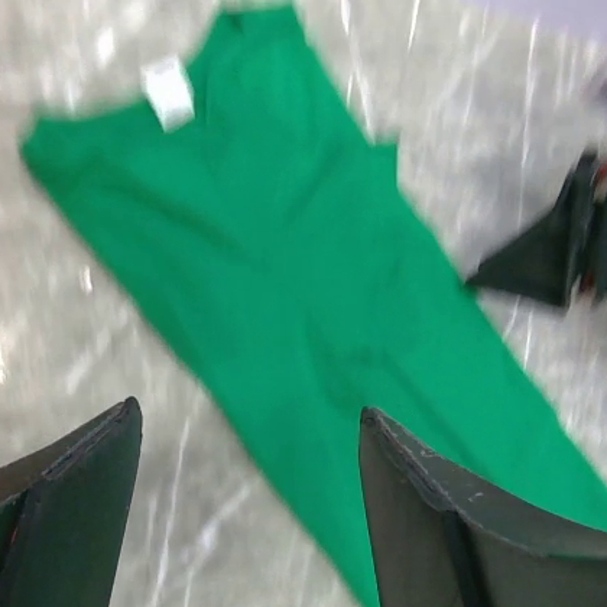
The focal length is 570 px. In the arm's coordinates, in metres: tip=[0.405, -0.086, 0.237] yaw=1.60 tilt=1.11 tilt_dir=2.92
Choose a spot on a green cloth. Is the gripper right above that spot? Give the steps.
Green cloth: at (259, 230)
Spot straight below the gripper: (100, 432)
Error right in the image ~ 0.098 m
Error up in the image ~ 0.144 m
Image right, in the arm's axes = (cos(yaw), sin(yaw)) = (cos(1.60), sin(1.60)) = (-0.029, 1.000)
Image up, in the arm's axes = (-sin(yaw), cos(yaw)) = (-1.000, -0.029)
Move = error right * image right + error up * image up = 0.098 * (-0.029, 1.000) + 0.144 * (-1.000, -0.029) = (-0.147, 0.094) m
Target = tip + move = (0.405, -0.086) + (-0.147, 0.094) = (0.258, 0.008) m
Distance to move = sqrt((-0.147)**2 + 0.094**2) = 0.174 m
Lined up (within 0.02 m)? 0.174 >= 0.02, so no
